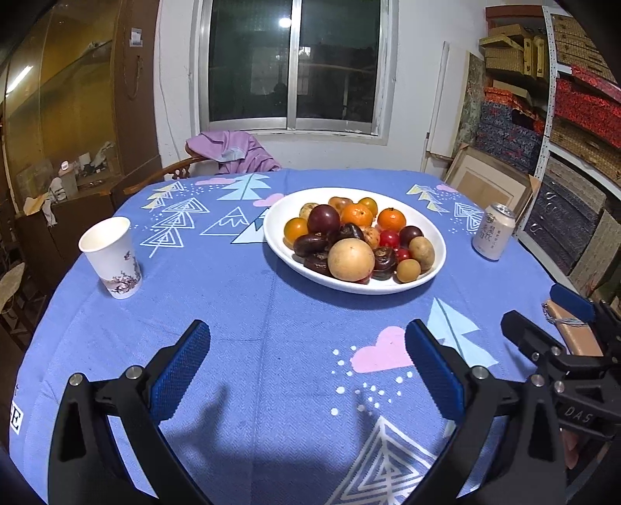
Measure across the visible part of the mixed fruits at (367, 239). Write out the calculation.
Actual size ≈ 18.6 cm
Edge pixels: (283, 238), (430, 241)
Size in pixels = √((430 - 283)² + (241 - 238)²) = 147 px
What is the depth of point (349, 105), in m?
1.274
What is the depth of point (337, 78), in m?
1.159
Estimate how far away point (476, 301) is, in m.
0.259
